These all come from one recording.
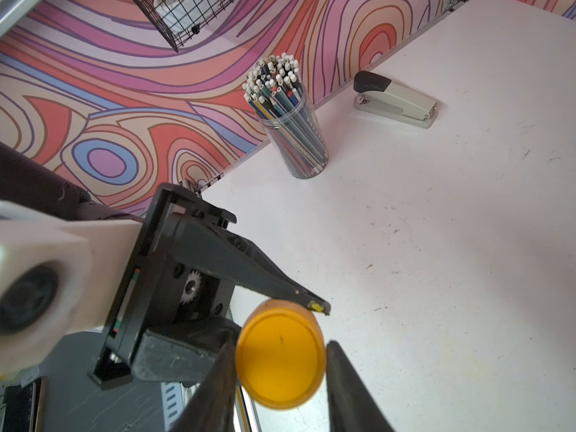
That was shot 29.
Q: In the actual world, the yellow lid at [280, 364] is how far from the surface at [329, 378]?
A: 0.017 m
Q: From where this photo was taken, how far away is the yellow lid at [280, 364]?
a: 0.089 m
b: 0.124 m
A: a
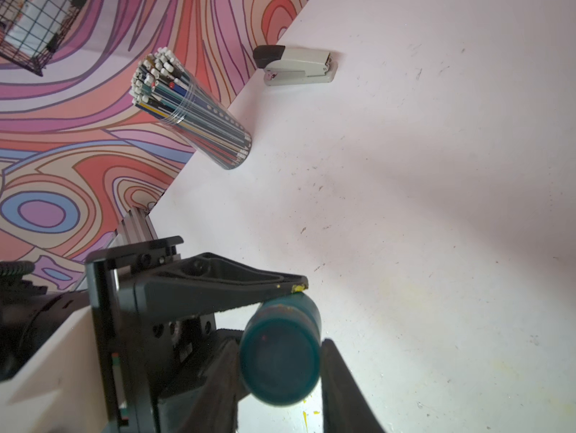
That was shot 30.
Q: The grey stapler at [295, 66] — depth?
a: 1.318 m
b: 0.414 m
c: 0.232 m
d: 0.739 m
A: b
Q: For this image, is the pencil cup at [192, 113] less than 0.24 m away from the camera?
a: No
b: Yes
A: a
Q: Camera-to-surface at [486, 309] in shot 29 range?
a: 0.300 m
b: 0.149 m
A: a
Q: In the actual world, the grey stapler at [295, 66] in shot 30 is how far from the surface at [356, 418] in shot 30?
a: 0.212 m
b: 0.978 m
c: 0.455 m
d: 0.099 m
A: c
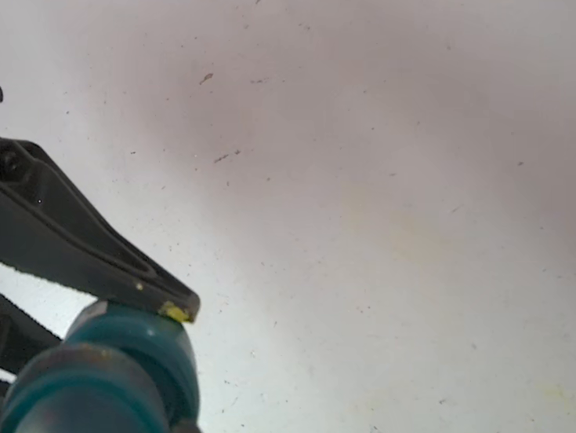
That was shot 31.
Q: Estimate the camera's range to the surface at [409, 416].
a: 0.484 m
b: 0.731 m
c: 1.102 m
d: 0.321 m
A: d
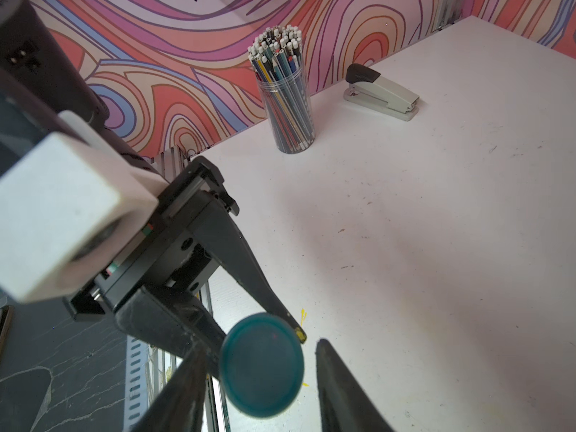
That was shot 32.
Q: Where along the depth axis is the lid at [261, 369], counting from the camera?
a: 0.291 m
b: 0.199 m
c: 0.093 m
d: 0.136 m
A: c
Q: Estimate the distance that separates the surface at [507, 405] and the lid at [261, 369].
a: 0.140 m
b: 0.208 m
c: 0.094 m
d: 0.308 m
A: d
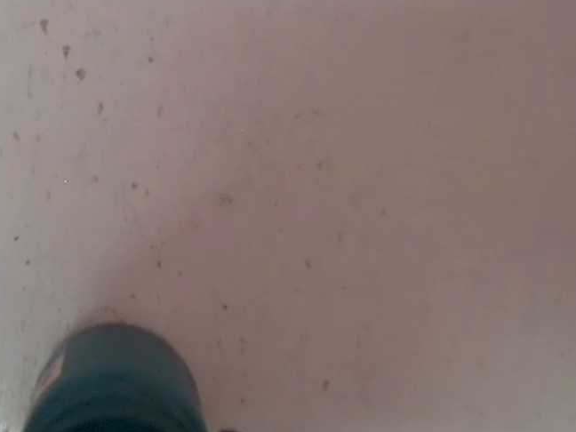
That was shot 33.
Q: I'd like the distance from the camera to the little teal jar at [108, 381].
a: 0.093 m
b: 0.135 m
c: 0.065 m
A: a
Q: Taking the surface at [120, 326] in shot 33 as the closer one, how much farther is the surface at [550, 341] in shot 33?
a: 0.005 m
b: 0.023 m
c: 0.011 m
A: b
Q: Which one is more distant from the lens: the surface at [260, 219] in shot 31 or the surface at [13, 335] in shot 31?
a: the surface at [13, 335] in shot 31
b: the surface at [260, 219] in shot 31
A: b
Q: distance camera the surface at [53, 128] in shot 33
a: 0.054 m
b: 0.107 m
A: b
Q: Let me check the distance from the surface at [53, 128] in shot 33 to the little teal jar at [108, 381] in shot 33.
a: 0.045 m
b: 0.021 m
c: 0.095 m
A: a
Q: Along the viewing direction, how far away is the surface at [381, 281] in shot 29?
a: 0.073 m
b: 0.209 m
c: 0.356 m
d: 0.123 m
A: c
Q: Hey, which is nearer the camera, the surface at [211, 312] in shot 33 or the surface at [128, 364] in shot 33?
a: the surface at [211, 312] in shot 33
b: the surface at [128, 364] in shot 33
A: b
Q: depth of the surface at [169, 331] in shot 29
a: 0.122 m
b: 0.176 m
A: a
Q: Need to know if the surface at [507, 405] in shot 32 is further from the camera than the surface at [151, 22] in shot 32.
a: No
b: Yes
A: a
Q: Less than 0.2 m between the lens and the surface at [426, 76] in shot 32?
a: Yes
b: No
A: b
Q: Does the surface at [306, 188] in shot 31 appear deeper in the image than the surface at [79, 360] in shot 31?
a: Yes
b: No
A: a
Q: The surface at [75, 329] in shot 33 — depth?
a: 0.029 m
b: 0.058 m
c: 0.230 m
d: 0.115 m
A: d
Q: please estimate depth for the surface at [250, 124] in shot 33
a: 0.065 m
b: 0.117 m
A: b
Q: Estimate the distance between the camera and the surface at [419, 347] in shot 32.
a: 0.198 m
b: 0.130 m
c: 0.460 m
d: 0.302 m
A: d
